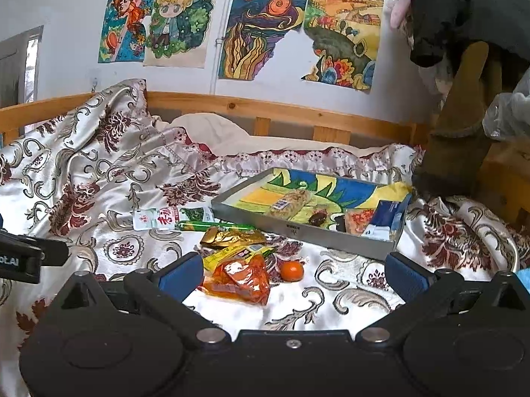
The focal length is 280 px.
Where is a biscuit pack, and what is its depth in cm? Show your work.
Position in the image: (289, 203)
Edge pixels: (282, 197), (298, 212)
Size in the image = √((298 − 282)² + (212 − 197)²) = 22 px
Actual size ≈ 4.5 cm
Distance = focal length × actual size / size in the image = 280 × 4.5 / 22 = 57.3 cm
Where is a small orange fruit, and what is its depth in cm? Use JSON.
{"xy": [292, 270], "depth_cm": 38.9}
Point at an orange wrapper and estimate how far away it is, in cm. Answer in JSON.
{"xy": [240, 279], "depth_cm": 32.7}
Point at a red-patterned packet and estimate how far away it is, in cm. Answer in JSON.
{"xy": [358, 219], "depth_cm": 50.2}
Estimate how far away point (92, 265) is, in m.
0.296
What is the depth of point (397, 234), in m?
0.425
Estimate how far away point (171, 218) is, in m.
0.476
